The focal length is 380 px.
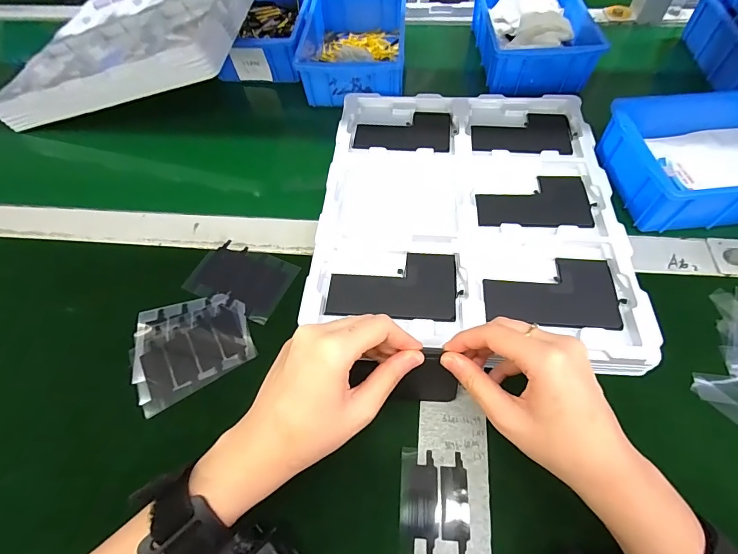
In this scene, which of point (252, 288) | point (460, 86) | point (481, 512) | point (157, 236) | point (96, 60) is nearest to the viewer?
point (481, 512)

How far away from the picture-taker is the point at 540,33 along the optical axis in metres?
0.46

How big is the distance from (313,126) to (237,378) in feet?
1.34

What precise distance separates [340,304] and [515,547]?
20.5 centimetres

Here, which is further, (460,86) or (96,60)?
(460,86)

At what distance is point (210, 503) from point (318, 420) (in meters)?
0.07

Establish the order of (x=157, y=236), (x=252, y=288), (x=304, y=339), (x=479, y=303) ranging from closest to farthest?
(x=304, y=339)
(x=479, y=303)
(x=252, y=288)
(x=157, y=236)

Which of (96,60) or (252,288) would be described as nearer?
(252,288)

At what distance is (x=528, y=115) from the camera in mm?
424

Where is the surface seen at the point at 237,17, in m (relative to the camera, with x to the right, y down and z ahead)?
(-0.154, -0.307, 0.437)

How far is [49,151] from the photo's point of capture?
0.53 meters

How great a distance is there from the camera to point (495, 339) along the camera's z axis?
0.23 meters

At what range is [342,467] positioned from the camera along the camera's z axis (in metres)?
0.28

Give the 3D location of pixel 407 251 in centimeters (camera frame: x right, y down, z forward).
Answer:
(3.6, -2.4, 33.8)

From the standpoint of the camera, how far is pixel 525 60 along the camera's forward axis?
43.3 centimetres

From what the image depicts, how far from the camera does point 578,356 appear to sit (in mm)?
208

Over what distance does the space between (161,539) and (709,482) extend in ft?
1.15

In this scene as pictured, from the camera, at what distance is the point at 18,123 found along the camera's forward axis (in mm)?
496

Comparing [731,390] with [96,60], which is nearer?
[731,390]

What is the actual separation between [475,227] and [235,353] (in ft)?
0.78

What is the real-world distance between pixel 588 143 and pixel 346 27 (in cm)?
40.2

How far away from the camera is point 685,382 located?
0.29 metres

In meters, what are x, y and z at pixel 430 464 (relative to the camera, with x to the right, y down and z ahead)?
(0.045, 0.134, 0.276)
